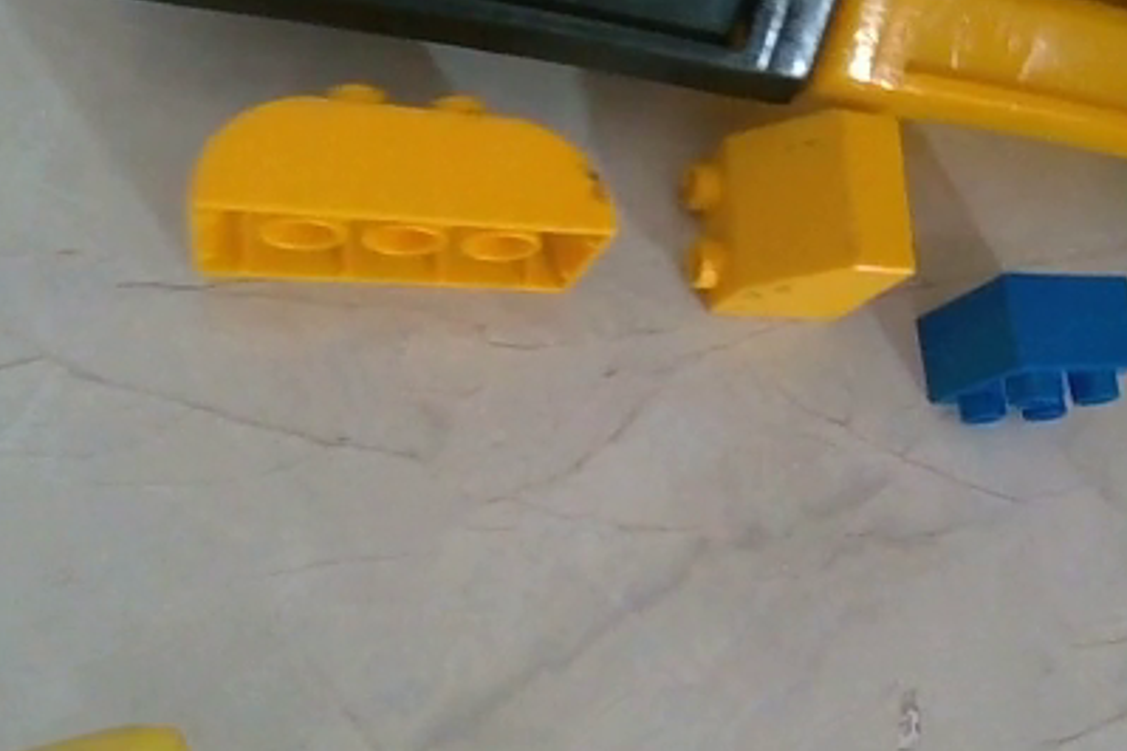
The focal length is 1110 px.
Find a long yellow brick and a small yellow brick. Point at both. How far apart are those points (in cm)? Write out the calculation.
Long yellow brick: pixel (402, 204), depth ≈ 16.6 cm
Small yellow brick: pixel (803, 213), depth ≈ 20.2 cm
Difference in the image plane ≈ 6.2 cm
Depth difference = 20.2 - 16.6 = 3.6 cm
Total distance = √(difference in the image plane² + depth difference²) = √(6.2² + 3.6²) = 7.2 cm
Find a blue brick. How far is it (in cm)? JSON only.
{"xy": [1032, 345], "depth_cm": 20.9}
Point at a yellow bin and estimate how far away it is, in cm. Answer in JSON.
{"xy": [1086, 77], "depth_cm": 21.8}
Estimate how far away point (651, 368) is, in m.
0.211
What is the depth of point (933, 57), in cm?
20.5
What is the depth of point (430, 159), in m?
0.169
